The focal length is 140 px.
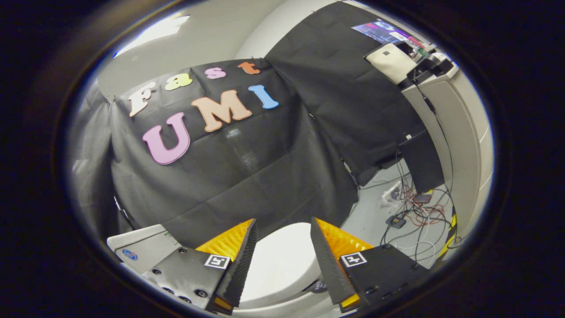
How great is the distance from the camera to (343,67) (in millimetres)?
780

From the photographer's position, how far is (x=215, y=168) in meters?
0.683

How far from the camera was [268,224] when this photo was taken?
697 millimetres

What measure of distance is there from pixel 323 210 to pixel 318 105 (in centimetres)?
92.9

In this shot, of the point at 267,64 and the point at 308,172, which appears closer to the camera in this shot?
the point at 308,172

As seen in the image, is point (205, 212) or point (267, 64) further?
point (267, 64)

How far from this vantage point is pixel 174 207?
0.519m

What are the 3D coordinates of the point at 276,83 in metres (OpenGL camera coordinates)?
(-0.079, 0.827, -1.096)

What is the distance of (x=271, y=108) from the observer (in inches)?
38.04

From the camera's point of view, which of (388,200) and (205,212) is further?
(388,200)

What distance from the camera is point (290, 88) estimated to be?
3.773 ft

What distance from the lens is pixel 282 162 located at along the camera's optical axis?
879 mm

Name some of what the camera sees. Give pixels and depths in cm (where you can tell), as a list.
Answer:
- tall pale cabinet [445,132]
- toilet lid [282,265]
- pale floor [375,212]: 70.0 cm
- cream-coloured box [390,59]

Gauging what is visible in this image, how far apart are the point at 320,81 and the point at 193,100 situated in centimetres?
97.0

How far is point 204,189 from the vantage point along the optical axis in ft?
2.049

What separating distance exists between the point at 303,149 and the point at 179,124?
832mm

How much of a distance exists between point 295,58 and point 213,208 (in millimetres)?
1472

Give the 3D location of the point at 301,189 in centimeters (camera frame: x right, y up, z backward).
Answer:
(9.3, -17.3, -86.5)
